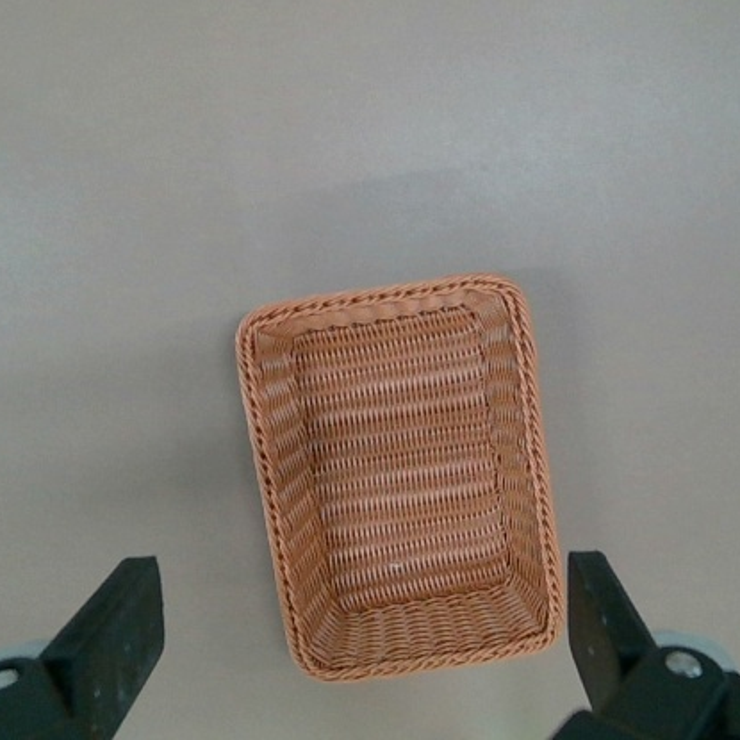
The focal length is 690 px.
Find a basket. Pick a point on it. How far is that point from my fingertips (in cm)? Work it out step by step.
Where the fingertips would meet: pixel (365, 566), depth: about 16.4 cm
Basket: pixel (393, 409), depth: about 62.2 cm
Forward = object depth - fingertip depth = 62.2 - 16.4 = 45.8 cm
Right of the fingertips: about -0.5 cm
Down from the fingertips: about 2.5 cm
Distance = sqrt(forward^2 + right^2 + down^2) = sqrt(45.8^2 + (-0.5)^2 + 2.5^2) = 45.9 cm
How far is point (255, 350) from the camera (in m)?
0.569
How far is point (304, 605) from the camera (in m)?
0.581
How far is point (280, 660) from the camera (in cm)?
64.7
